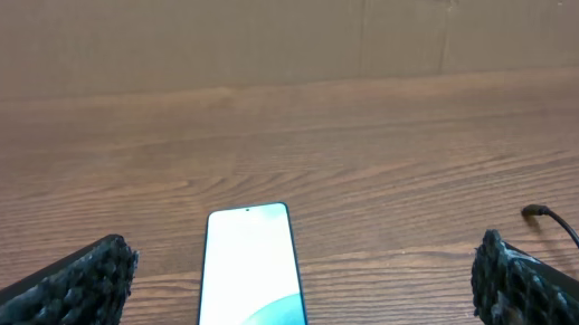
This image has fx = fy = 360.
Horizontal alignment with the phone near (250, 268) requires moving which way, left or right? left
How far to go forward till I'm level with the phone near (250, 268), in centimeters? 13.9cm
